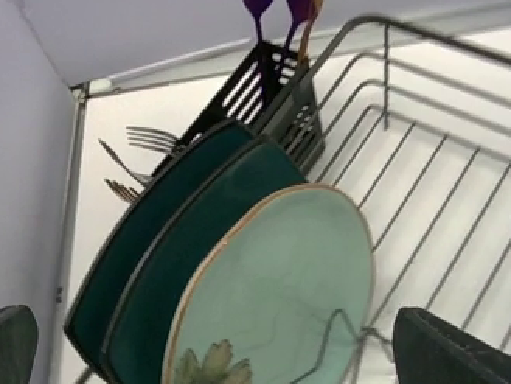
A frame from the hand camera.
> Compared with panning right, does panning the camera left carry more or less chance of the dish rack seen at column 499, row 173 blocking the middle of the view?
Less
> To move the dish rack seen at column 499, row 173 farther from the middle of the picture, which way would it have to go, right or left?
Right
